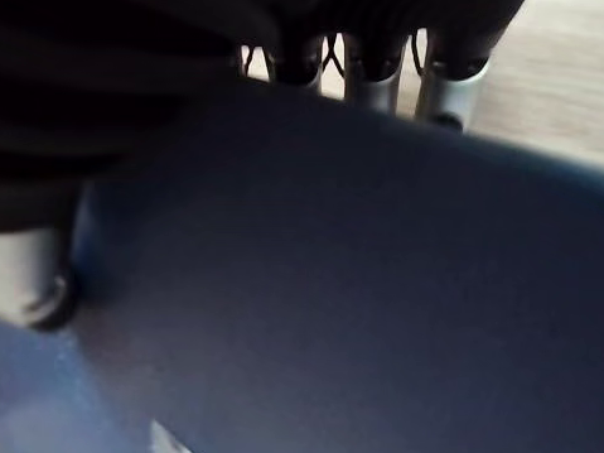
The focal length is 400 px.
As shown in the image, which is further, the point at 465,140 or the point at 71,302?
the point at 71,302

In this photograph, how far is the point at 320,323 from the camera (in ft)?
0.22

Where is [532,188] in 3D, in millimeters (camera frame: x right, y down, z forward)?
(27, -4, 50)

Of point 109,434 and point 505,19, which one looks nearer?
point 505,19

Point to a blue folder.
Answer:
[397,350]

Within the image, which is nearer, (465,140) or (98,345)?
(465,140)

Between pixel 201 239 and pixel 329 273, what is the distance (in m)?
0.03

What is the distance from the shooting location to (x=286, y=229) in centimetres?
6.7

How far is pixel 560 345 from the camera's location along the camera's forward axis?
1.97 inches

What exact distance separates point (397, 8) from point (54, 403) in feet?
0.51

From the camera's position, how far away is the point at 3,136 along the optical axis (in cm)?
5.6

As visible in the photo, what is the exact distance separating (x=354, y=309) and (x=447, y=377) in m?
0.02

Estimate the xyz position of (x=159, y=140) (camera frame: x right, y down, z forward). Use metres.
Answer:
(-0.028, -0.017, 0.079)

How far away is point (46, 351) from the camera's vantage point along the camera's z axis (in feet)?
0.41

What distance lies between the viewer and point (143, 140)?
0.08 m

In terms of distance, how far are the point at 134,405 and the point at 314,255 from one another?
0.07 metres

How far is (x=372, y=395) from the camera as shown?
2.51 inches

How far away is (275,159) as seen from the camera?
6.7cm
